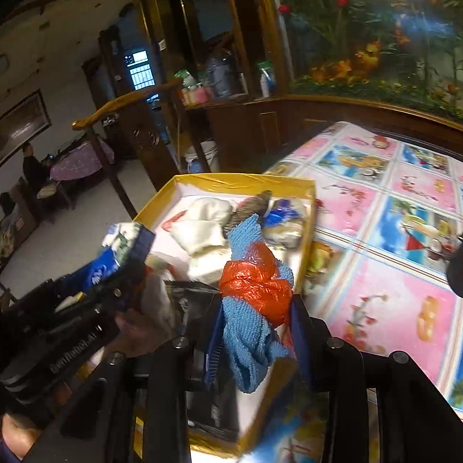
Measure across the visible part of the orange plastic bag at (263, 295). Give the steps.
Physical size ≈ 4.0 cm
Opposite edges: (237, 260), (283, 323)
Apparent size = √((283 - 237)² + (323 - 260)²) = 78 px
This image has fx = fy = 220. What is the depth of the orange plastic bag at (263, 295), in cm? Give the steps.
Depth = focal length × physical size / apparent size = 220 × 4.0 / 78 = 11.3 cm
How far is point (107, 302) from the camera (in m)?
0.115
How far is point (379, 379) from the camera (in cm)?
6.0
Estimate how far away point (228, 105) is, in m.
1.330
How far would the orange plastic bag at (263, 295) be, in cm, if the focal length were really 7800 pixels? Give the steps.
Depth = focal length × physical size / apparent size = 7800 × 4.0 / 78 = 400.0 cm
